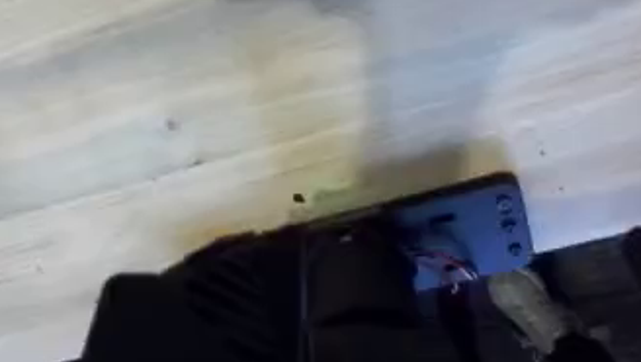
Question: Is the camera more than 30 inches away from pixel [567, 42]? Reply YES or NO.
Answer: NO

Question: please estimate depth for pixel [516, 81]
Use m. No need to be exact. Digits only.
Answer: 0.36

